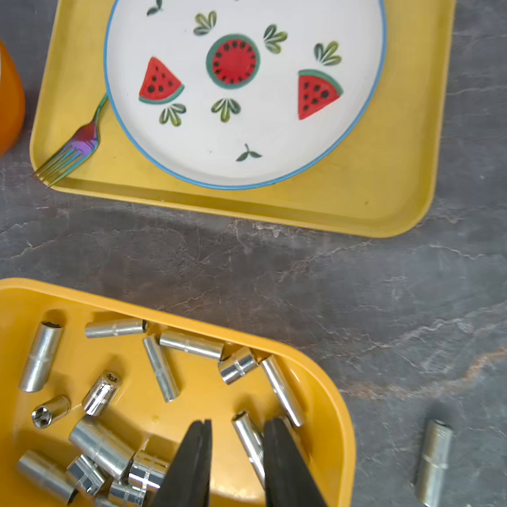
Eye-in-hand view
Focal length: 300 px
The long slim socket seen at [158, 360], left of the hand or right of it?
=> Left.
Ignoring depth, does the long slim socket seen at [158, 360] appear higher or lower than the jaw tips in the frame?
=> Higher.
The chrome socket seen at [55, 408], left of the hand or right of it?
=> Left.
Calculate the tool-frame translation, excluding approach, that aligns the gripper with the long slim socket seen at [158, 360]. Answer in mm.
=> Left by 58 mm and down by 66 mm.
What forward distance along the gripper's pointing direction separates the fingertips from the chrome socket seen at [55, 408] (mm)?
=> Approximately 88 mm.
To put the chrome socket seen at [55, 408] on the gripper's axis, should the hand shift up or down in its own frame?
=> Down.
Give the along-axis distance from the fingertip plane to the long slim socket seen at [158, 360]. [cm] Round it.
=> Approximately 10 cm.
